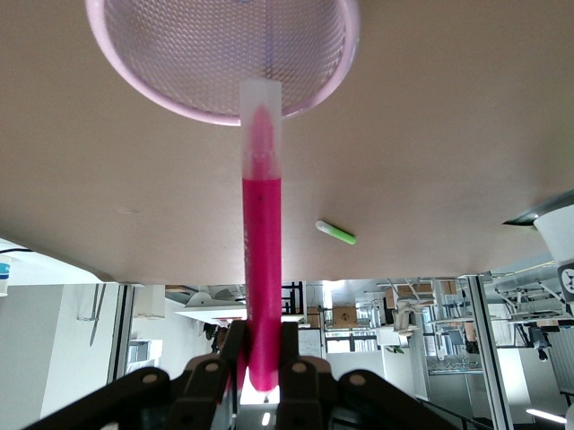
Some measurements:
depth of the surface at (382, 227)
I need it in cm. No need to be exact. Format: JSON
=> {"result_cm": 64}
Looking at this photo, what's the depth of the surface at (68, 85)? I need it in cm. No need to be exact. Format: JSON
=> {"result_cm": 27}
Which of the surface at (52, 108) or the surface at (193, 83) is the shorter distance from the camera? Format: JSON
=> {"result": "surface at (193, 83)"}
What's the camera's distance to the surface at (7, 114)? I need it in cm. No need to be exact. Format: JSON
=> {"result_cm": 30}
